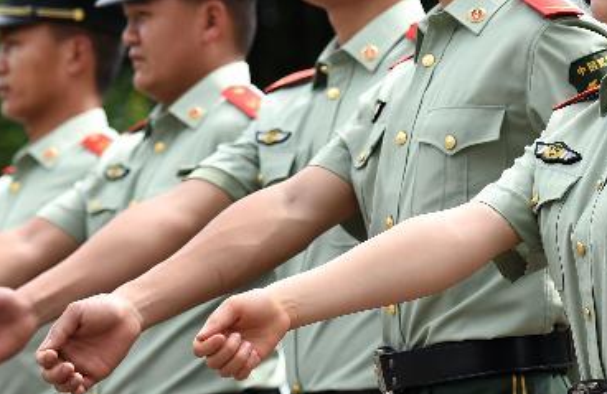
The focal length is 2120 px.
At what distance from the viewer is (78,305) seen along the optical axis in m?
3.43

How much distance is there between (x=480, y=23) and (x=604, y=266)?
33.5 inches

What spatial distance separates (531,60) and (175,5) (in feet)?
5.73

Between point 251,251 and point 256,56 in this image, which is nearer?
point 251,251

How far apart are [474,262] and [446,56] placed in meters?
0.68

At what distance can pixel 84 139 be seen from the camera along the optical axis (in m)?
6.10

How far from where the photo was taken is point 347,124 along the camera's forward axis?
4204mm

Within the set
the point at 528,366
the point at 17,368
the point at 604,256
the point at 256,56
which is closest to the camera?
the point at 604,256

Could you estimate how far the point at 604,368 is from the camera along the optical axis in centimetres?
329

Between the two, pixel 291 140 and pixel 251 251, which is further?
pixel 291 140

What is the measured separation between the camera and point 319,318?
3348 millimetres

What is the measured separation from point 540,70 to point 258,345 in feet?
3.18

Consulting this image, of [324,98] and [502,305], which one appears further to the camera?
[324,98]

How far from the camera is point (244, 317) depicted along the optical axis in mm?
3203

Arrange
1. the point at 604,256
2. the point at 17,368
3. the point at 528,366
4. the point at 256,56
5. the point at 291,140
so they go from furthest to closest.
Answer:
the point at 256,56, the point at 17,368, the point at 291,140, the point at 528,366, the point at 604,256

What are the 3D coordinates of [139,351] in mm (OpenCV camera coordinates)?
(-396, 374, 5113)

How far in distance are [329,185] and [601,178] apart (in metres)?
0.83

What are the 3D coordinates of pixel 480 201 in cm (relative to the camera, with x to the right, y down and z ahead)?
(29, 1, 352)

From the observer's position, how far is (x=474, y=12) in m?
4.00

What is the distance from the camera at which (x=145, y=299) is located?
364 cm

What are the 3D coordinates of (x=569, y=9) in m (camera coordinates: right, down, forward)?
(0.49, -0.35, 3.93)

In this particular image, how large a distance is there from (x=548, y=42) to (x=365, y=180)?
44 centimetres

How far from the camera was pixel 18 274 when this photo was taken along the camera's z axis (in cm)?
532
